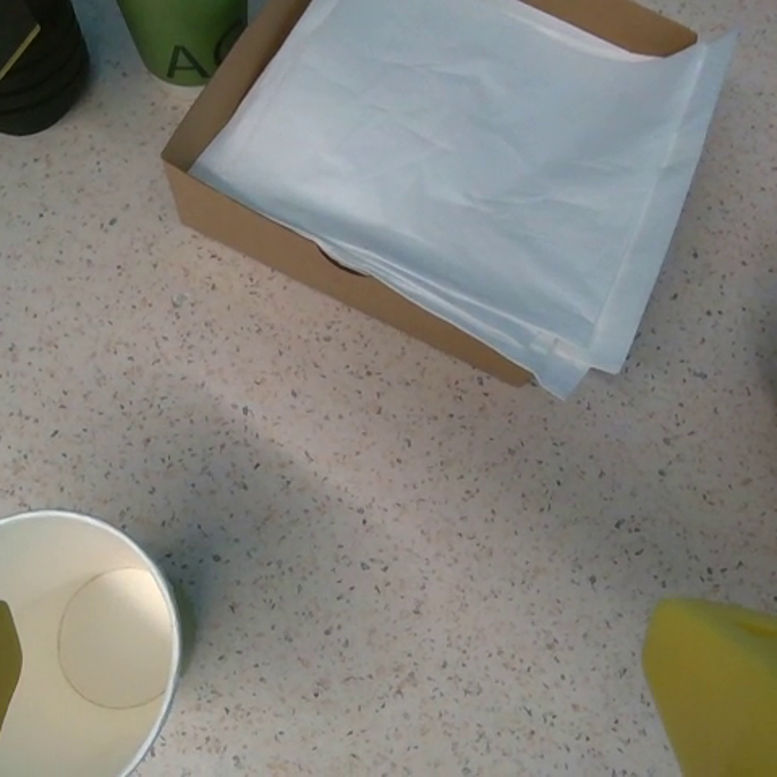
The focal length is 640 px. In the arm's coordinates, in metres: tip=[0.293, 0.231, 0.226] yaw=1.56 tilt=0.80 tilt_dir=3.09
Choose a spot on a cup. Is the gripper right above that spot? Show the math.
Cup: pixel (93, 606)
Where the gripper would land: (308, 624)
Error right in the image ≈ -0.100 m
Error up in the image ≈ 0.008 m
Image right, in the arm's axes = (cos(yaw), sin(yaw)) = (cos(1.56), sin(1.56)) = (0.011, 1.000)
Image up, in the arm's axes = (-sin(yaw), cos(yaw)) = (-1.000, 0.011)
Move = error right · image right + error up · image up = -0.100 · (0.011, 1.000) + 0.008 · (-1.000, 0.011) = (-0.009, -0.100) m
New position = tip + move = (0.293, 0.231) + (-0.009, -0.100) = (0.284, 0.131) m
Length of the move = √((-0.009)² + (-0.100)²) = 0.100 m
Lined up (within 0.02 m)? 0.100 ≥ 0.02, so no
